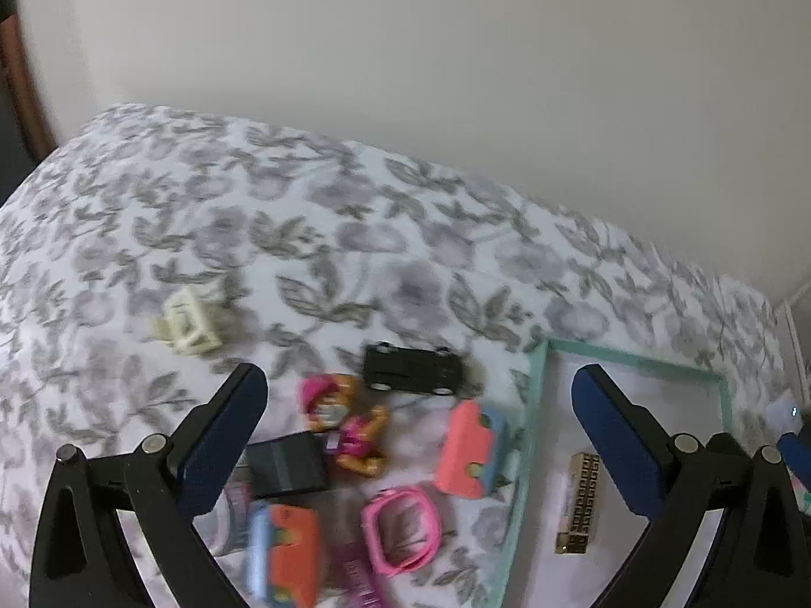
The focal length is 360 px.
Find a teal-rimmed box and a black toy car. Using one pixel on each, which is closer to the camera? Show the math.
Teal-rimmed box: at (652, 367), depth ≈ 27.0 cm
Black toy car: at (407, 370), depth ≈ 24.5 cm
Depths: 24.5 < 27.0
Closer to the camera: black toy car
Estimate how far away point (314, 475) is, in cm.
18.6
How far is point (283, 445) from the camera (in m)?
0.196
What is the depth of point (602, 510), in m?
0.204
